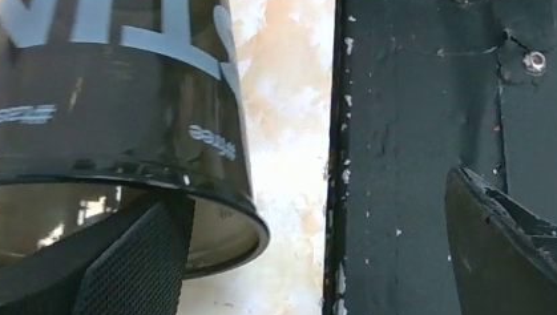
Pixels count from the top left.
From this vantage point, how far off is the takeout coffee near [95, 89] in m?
0.13 m
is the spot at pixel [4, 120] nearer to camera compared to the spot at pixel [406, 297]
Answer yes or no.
yes
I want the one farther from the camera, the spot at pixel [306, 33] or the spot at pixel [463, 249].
the spot at pixel [306, 33]
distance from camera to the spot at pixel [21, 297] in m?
0.07 m
